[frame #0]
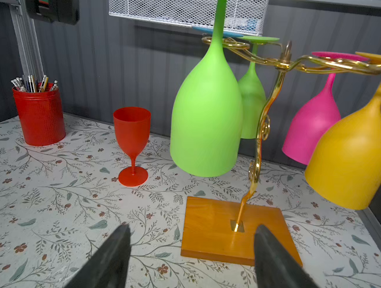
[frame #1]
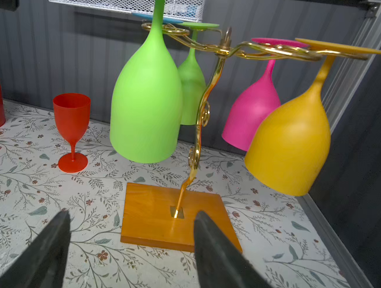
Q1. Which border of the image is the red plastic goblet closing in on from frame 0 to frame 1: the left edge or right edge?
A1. left edge

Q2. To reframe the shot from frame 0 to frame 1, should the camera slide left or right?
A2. right

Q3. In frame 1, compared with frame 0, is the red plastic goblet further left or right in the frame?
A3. left

